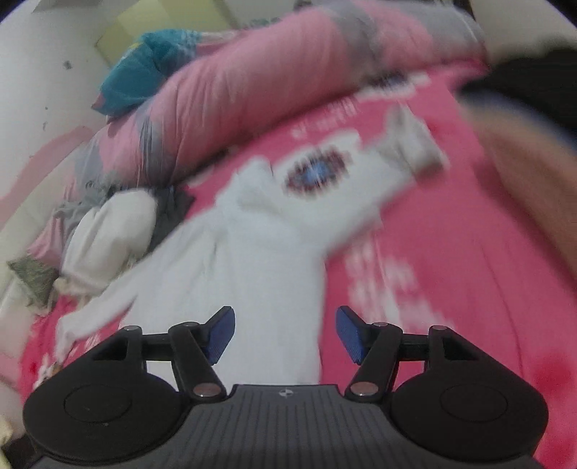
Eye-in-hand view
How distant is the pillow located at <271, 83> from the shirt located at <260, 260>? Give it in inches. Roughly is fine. 18 in
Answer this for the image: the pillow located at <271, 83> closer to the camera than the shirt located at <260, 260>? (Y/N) N
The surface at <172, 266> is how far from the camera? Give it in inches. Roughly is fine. 19 in
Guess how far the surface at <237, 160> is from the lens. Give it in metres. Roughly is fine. 0.67 m
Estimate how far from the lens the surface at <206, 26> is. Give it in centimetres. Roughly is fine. 145 cm
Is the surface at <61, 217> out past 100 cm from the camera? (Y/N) N
